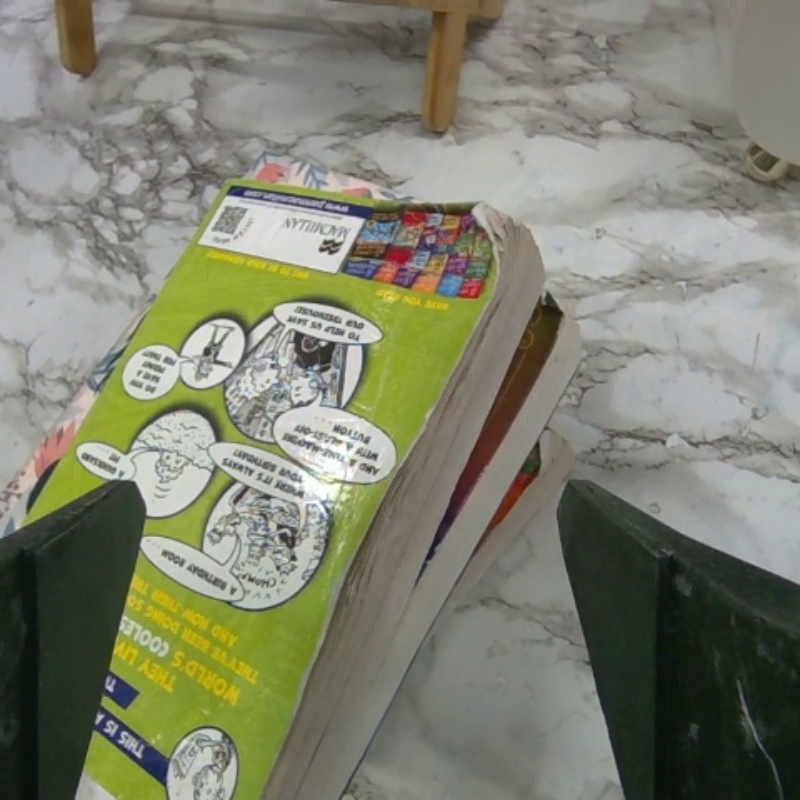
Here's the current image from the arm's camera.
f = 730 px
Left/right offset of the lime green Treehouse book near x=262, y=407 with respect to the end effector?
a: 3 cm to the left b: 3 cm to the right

a

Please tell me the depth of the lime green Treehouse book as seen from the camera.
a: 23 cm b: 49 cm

a

